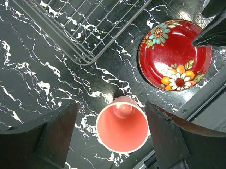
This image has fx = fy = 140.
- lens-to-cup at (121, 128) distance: 0.30 meters
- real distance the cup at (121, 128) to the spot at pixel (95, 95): 0.11 meters
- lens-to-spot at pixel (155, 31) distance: 0.31 meters
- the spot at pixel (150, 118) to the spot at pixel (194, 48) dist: 0.26 meters
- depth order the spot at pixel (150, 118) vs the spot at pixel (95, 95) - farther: the spot at pixel (95, 95)
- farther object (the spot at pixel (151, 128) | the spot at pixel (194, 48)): the spot at pixel (194, 48)
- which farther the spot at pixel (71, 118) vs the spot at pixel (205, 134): the spot at pixel (71, 118)
